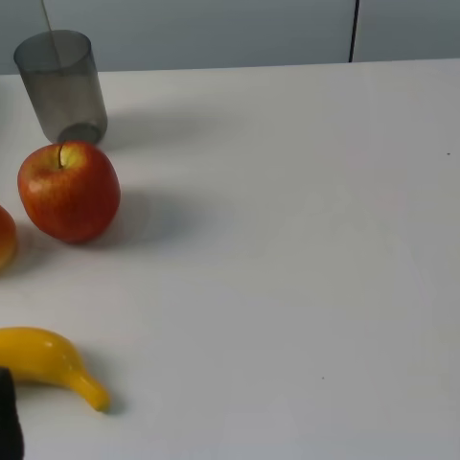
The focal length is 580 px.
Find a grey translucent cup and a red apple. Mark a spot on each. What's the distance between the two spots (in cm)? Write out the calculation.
Grey translucent cup: at (63, 86), depth ≈ 52.1 cm
Red apple: at (68, 190), depth ≈ 43.9 cm
Gap in the image plane ≈ 10.2 cm
Depth gap = 52.1 − 43.9 = 8.2 cm
Distance = √(gap in the image plane² + depth gap²) = √(10.2² + 8.2²) = 13.1 cm
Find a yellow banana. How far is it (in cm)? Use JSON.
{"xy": [8, 359], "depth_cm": 37.6}
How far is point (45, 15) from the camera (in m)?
0.84
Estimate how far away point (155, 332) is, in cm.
42.5
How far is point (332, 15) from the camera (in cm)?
81.8
